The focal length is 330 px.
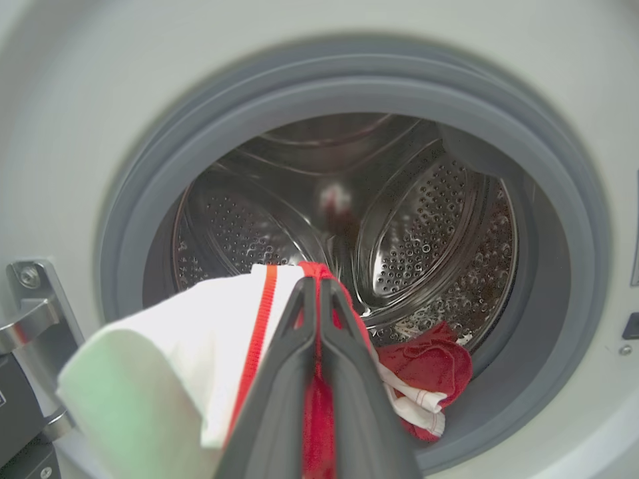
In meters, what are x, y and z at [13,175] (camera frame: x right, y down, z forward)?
(-0.161, -0.034, 0.169)

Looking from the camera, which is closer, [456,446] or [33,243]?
[33,243]

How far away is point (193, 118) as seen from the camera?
15.4 cm

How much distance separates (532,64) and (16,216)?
27.0 cm

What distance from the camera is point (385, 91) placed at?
0.143 metres

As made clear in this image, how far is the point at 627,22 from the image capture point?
0.412ft

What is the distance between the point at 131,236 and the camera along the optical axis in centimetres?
18.0

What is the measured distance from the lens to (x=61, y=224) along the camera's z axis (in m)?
0.179

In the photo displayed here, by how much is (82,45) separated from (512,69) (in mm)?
190

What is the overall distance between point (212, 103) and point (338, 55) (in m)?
0.060

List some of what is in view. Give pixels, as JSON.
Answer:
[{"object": "garment", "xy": [197, 346]}]

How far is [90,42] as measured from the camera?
0.145 metres

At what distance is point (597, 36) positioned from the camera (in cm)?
13.1

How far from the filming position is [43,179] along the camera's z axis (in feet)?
0.560

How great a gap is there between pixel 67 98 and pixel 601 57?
24.1 centimetres

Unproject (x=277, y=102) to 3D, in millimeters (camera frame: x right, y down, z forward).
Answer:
(-18, -61, 148)

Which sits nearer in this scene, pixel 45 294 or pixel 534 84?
pixel 534 84

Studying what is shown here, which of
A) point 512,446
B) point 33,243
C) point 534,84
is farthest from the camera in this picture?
point 512,446
